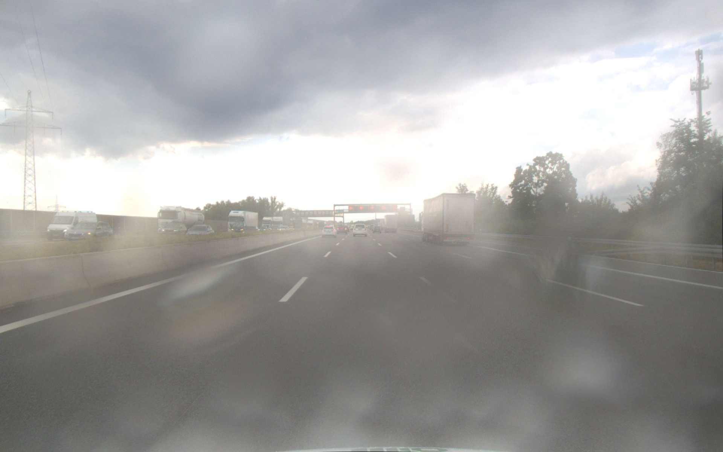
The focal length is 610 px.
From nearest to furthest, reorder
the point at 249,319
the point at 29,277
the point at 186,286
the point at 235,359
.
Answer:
1. the point at 235,359
2. the point at 249,319
3. the point at 29,277
4. the point at 186,286

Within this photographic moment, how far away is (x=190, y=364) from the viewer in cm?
661

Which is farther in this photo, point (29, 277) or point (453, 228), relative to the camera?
point (453, 228)

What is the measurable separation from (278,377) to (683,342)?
541 centimetres

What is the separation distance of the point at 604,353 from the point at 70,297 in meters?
10.7

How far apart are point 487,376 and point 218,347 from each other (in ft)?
11.1

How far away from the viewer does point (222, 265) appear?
75.2 ft

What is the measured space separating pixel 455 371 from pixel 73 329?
18.9 ft

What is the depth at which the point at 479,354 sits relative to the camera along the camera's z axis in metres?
7.25

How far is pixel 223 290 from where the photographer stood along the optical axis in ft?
46.9

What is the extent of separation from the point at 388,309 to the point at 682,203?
98.0 ft

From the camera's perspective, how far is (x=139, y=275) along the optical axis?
689 inches

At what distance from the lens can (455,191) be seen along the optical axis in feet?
153

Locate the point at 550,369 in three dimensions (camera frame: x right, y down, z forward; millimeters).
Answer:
(1950, 1491, 6467)

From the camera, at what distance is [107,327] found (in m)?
9.08

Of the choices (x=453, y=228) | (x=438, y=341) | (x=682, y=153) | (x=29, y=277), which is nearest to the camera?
(x=438, y=341)

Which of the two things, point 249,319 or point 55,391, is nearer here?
point 55,391

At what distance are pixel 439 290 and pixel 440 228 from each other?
113 ft

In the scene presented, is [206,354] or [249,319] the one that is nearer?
[206,354]

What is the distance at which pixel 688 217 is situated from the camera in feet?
113

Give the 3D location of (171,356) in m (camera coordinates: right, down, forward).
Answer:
(-2.29, 1.50, 7.12)

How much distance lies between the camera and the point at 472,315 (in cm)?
1051

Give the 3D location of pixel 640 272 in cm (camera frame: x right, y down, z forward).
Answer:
(928, 162, 2064)
